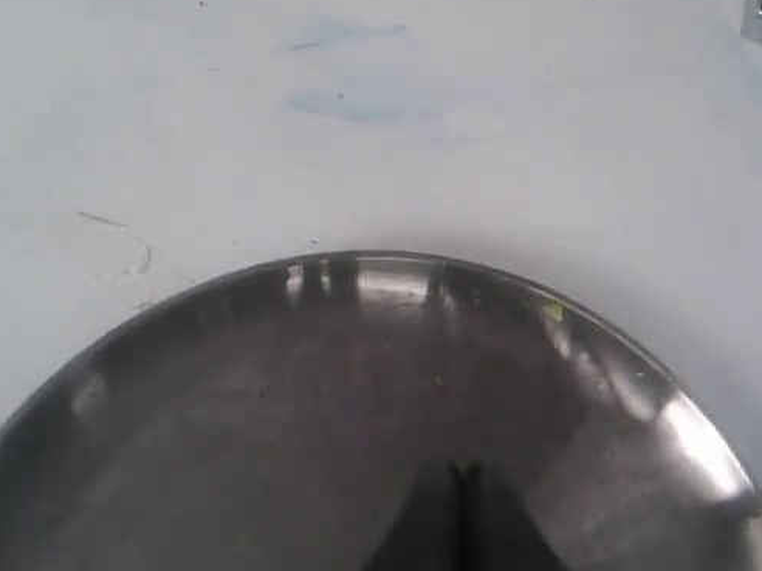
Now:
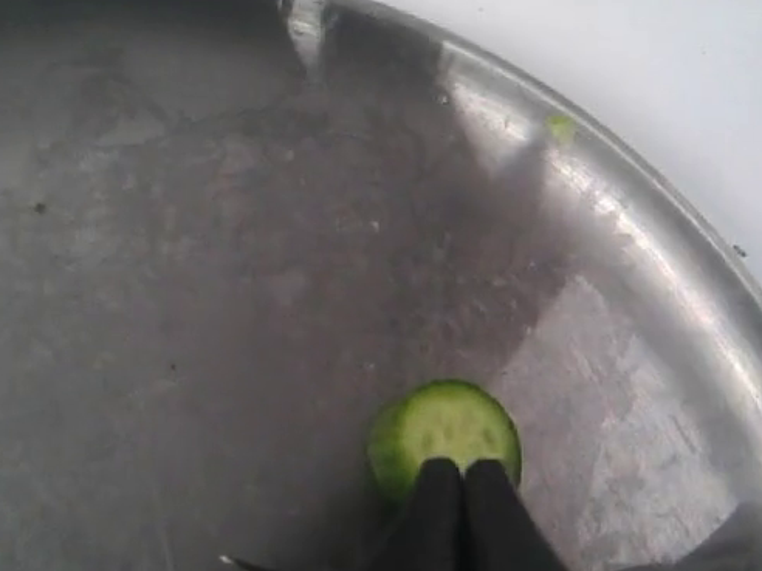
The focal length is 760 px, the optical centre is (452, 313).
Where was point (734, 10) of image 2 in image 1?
[661, 182]
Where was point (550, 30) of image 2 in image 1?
[518, 243]
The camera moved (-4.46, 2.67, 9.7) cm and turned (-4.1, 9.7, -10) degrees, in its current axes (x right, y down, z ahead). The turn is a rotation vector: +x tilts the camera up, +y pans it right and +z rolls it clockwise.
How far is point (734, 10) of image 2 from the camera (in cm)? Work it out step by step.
In image 1: (661, 182)
Lens distortion: small
Corrected for the turn = (661, 182) rotated by (4.1, -9.7, 10) degrees = (554, 157)
Parallax in x = 554 - 734 = -180 px
Pixels from centre = 554 - 452 = 102 px
Depth = (focal length * move right - pixels from centre * move ahead) / parallax = (760 * (-4.46) - 102 * 9.7) / (-180) = (-3389.6 - 989.4) / (-180) = -4379 / (-180) = 24.3 cm
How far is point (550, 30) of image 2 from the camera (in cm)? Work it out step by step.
In image 1: (518, 243)
Lens distortion: small
Corrected for the turn = (518, 243) rotated by (4.1, -9.7, 10) degrees = (406, 189)
Parallax in y = 189 - 30 = 159 px
Pixels from centre = 189 - 313 = -124 px
Depth = (focal length * move down - pixels from centre * move ahead) / parallax = (760 * 2.67 - (-124) * 9.7) / 159 = (2029.2 - (-1202.8)) / 159 = 3232 / 159 = 20.3 cm
